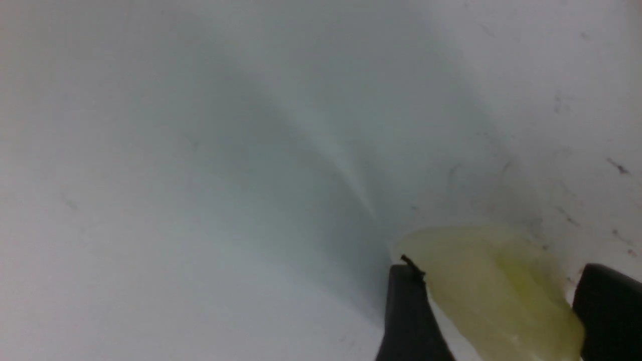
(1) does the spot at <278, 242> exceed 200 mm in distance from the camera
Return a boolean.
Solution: False
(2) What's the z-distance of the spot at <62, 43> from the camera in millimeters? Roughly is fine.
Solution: 104 mm
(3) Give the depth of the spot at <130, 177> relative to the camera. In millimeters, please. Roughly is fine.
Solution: 111 mm
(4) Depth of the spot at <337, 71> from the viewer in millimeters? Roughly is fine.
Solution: 116 mm
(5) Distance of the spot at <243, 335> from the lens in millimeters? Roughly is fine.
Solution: 122 mm
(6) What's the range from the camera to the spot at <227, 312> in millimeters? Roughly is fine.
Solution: 120 mm
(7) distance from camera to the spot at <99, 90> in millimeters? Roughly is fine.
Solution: 107 mm
